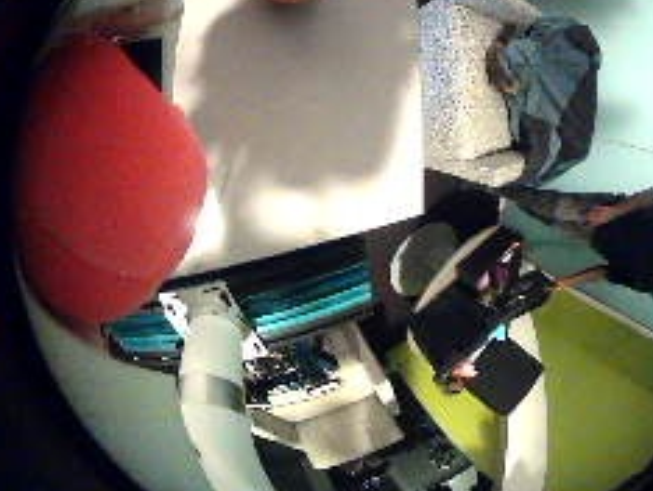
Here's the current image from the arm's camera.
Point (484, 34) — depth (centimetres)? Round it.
Approx. 37 centimetres.
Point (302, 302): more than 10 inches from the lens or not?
Yes.
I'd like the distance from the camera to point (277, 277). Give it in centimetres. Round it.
Approx. 34 centimetres.
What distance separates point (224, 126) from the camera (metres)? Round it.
Approx. 0.19 metres.
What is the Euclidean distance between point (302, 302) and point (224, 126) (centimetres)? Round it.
Approx. 29 centimetres.
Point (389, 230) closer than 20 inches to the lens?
No.
